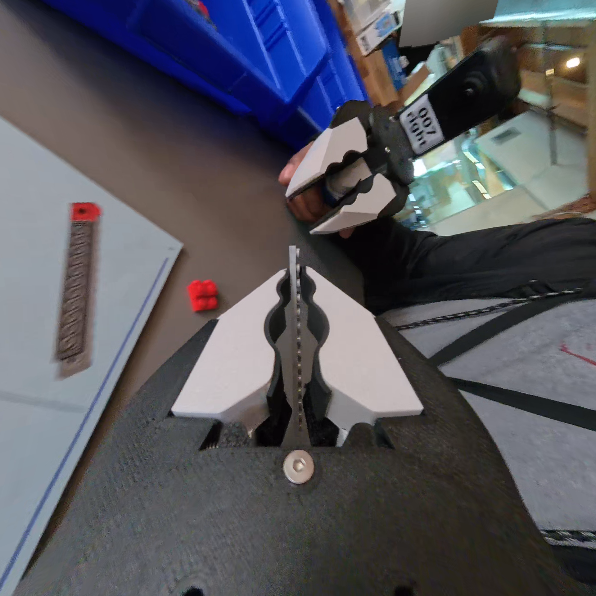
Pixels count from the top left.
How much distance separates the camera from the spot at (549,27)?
about 3708 millimetres
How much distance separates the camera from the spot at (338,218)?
about 169 millimetres
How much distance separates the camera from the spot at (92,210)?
about 118 millimetres
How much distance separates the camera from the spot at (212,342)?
about 85 millimetres
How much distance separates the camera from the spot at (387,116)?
about 223 millimetres
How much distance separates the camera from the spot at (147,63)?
about 182 millimetres
